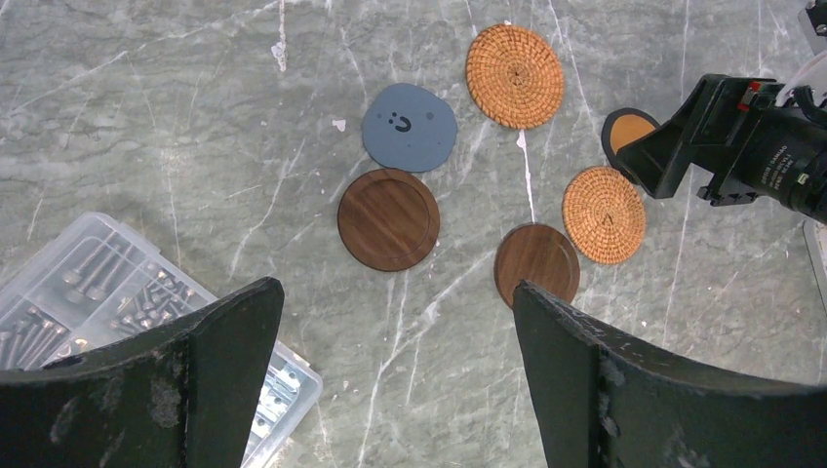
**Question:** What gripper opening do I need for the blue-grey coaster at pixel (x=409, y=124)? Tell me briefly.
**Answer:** About 8.4 centimeters.

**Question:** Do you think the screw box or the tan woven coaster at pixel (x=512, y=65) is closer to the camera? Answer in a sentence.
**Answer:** The screw box is nearer.

